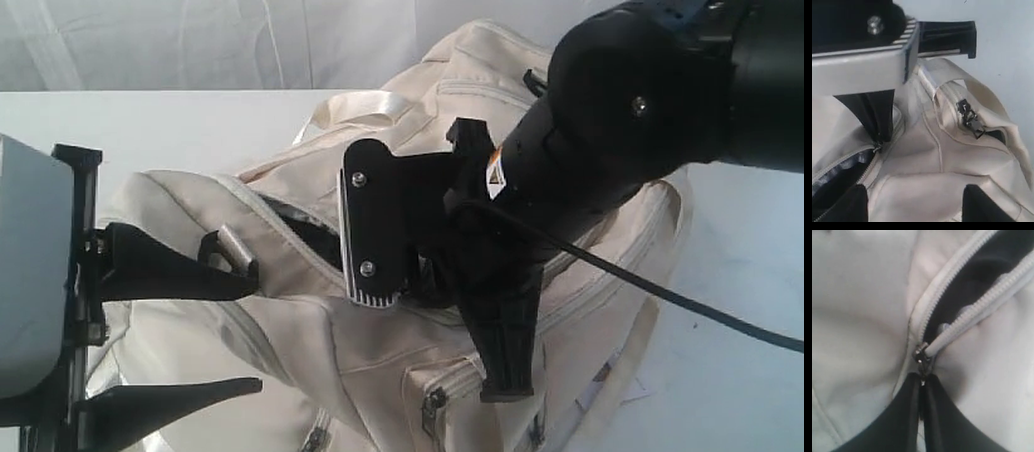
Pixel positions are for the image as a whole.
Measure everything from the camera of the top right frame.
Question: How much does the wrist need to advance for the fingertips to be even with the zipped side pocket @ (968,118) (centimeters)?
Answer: Approx. 10.4 cm.

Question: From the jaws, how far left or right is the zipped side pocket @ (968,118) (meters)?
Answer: Around 0.041 m right.

